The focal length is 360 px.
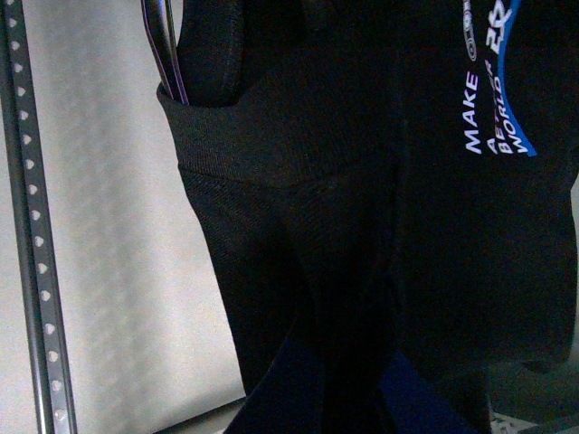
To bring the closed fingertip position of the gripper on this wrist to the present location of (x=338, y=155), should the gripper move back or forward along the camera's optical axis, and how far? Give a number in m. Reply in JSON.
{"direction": "back", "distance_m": 0.030}

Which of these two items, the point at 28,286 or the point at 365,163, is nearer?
the point at 365,163

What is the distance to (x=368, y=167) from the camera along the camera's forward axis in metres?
0.072

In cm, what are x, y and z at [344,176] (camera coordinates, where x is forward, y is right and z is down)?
(7.1, 1.1, -0.9)

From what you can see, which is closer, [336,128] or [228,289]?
[336,128]

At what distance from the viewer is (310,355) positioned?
0.223 feet

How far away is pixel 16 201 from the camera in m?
0.712

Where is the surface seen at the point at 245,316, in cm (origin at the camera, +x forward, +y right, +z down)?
(10.5, -1.3, 2.7)

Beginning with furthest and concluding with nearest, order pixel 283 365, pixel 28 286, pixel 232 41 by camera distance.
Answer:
pixel 28 286
pixel 232 41
pixel 283 365

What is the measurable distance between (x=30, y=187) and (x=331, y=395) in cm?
86.0

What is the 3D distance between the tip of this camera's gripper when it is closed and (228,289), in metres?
0.029

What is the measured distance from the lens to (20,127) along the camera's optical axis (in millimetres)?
755

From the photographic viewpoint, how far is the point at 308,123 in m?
0.075

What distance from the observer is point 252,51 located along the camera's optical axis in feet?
0.334

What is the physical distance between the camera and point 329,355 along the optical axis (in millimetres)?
71

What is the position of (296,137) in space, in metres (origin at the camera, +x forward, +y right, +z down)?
(0.076, 0.001, -0.018)

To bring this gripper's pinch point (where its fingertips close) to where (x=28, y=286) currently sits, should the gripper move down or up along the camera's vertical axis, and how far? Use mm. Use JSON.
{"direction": "down", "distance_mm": 101}

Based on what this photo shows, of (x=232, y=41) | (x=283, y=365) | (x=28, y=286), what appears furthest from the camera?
(x=28, y=286)

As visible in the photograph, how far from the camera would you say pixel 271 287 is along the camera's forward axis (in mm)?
97

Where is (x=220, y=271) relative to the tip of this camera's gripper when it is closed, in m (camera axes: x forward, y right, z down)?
(0.005, -0.031, -0.004)

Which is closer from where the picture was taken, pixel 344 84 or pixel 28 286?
pixel 344 84

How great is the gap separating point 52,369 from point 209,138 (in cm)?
76.6

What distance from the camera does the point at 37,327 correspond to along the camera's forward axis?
2.174ft

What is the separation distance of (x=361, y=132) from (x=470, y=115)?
244 mm

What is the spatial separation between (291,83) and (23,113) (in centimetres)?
91.4
